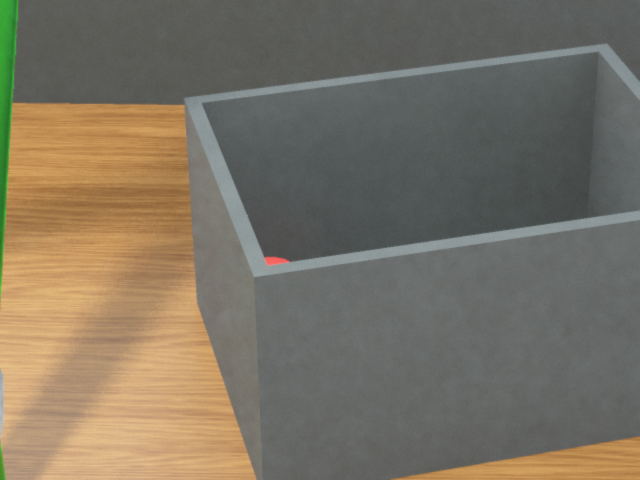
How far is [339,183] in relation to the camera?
5.664ft

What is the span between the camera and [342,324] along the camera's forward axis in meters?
1.452

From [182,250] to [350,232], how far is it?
192 mm

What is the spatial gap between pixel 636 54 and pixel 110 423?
0.897 metres

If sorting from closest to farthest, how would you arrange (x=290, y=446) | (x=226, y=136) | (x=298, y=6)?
(x=290, y=446) → (x=226, y=136) → (x=298, y=6)

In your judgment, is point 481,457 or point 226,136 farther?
point 226,136

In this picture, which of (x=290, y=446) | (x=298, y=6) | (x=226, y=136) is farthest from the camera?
(x=298, y=6)

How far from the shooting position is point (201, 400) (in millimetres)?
1644

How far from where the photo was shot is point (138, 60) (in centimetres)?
225.1

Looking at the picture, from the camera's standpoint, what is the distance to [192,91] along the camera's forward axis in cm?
227.0

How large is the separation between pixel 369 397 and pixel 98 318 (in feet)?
1.190

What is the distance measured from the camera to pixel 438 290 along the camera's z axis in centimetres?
145.7

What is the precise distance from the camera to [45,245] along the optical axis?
1866mm

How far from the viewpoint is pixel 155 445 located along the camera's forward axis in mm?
1592

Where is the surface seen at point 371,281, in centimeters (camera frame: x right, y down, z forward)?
(4.0, 3.2, 143.7)

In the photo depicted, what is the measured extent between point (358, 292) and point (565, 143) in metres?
0.404

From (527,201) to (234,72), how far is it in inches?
22.78

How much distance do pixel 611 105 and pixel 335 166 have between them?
259mm

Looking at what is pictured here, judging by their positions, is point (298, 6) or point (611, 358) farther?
point (298, 6)

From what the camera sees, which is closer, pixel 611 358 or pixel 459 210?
pixel 611 358

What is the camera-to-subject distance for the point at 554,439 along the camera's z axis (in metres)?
1.568

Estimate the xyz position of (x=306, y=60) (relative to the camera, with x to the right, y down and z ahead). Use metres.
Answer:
(-0.016, -0.216, 2.238)

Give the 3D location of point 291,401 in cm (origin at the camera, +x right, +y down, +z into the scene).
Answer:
(-2.3, 12.8, 148.0)
